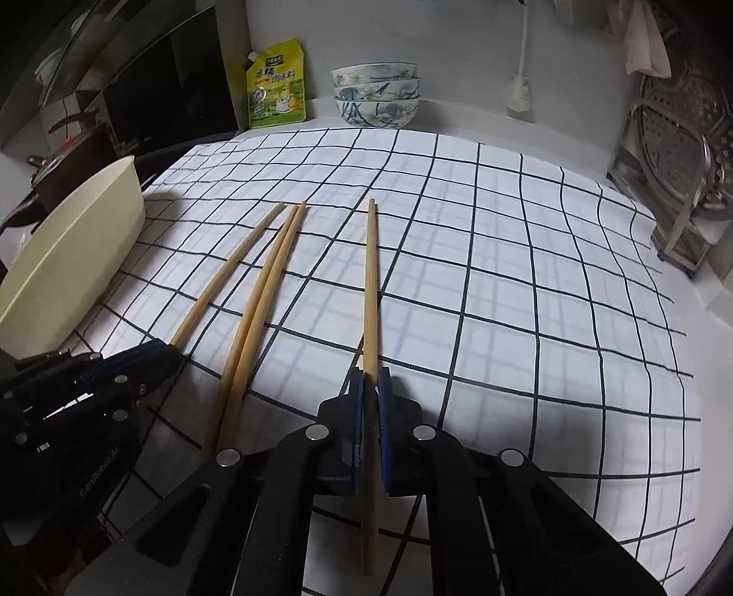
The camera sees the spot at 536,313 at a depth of 6 inches.
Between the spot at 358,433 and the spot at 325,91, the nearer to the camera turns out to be the spot at 358,433.
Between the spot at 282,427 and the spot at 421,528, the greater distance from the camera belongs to the spot at 282,427.
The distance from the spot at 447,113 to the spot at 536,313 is 15 inches.
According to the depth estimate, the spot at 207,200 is 10 inches from the camera.
